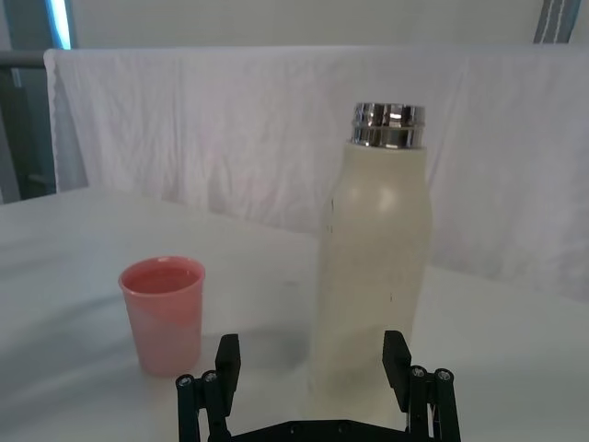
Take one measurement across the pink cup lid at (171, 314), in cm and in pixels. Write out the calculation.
True size ≈ 5.6 cm
Edge pixels: (131, 325), (201, 307)
Size in the image = √((201 - 131)² + (325 - 307)²) = 72 px
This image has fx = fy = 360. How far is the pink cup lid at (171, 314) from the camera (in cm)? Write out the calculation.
Depth = focal length · true size / size in the image = 360 · 5.6 / 72 = 28.0 cm
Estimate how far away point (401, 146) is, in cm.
19.4
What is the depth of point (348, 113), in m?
0.597
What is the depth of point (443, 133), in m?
0.537
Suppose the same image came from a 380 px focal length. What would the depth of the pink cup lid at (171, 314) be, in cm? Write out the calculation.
Depth = focal length · true size / size in the image = 380 · 5.6 / 72 = 29.6 cm
